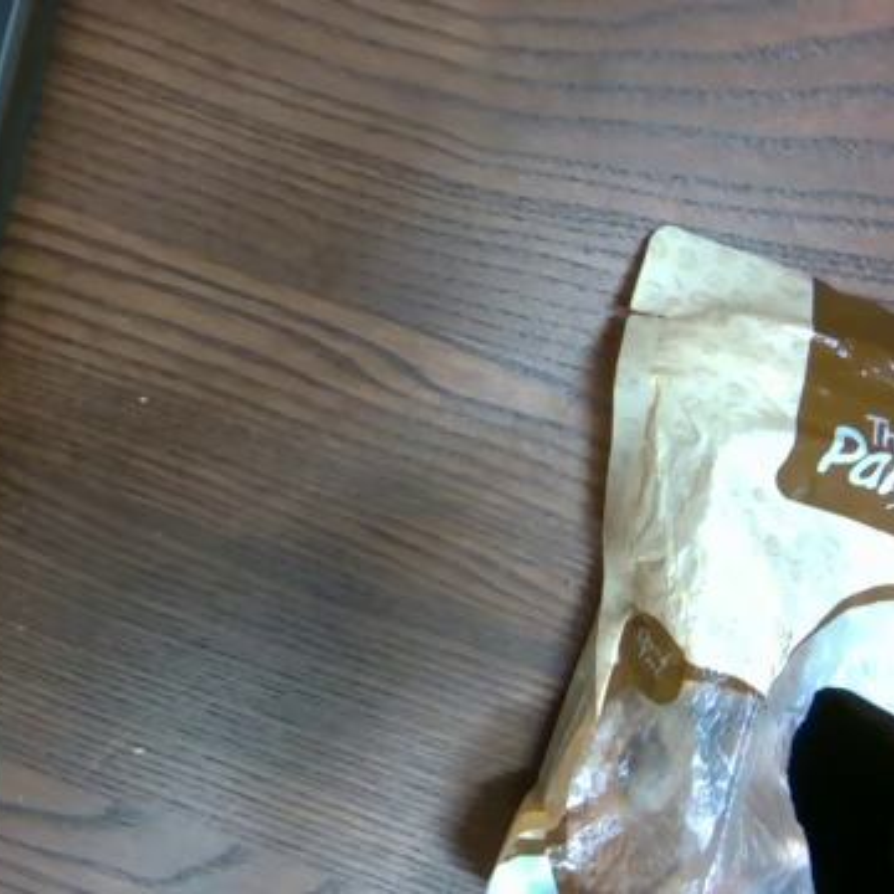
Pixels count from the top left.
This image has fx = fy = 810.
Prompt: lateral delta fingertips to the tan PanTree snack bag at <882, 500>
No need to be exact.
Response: 13 centimeters right

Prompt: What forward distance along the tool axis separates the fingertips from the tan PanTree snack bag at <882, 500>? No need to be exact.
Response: 10 centimeters

